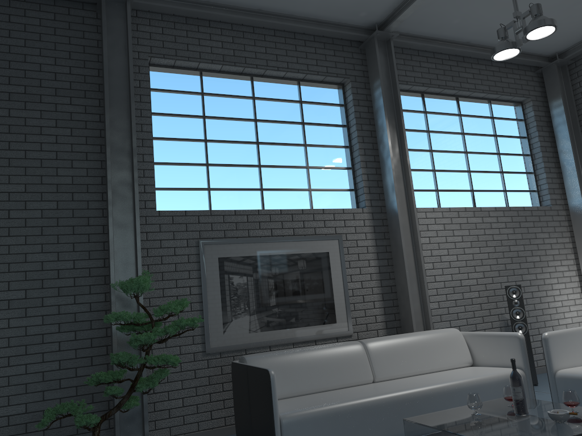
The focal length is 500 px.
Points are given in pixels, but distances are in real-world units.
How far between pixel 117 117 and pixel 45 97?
646 mm

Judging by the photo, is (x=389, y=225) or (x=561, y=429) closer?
(x=561, y=429)

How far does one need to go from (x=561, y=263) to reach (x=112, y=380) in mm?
5565

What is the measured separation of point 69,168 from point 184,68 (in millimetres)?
1551

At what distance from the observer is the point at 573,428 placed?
255 cm

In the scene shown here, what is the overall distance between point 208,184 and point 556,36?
4.68 metres

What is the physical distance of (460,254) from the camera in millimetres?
5773

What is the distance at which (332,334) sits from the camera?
4.92 m

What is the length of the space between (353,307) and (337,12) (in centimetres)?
306

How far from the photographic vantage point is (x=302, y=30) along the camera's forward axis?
17.4ft

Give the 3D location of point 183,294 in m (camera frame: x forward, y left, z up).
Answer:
(4.46, 0.95, -0.68)

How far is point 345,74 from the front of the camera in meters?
5.63

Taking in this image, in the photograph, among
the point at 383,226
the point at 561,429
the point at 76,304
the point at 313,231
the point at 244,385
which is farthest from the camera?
the point at 383,226

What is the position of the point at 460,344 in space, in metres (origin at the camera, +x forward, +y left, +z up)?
(4.56, -1.53, -1.15)

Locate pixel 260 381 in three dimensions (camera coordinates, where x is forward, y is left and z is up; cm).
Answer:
(336, 21, -109)

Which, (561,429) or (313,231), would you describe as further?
(313,231)

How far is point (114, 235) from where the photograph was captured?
13.5 feet

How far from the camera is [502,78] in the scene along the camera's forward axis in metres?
6.63

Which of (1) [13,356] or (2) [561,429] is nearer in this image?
(2) [561,429]

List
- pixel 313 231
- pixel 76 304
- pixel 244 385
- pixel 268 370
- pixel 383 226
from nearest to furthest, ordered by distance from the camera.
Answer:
pixel 268 370 → pixel 244 385 → pixel 76 304 → pixel 313 231 → pixel 383 226

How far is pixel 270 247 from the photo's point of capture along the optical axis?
485cm

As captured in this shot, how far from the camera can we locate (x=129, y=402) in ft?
10.9

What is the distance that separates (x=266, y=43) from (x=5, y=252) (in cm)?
320
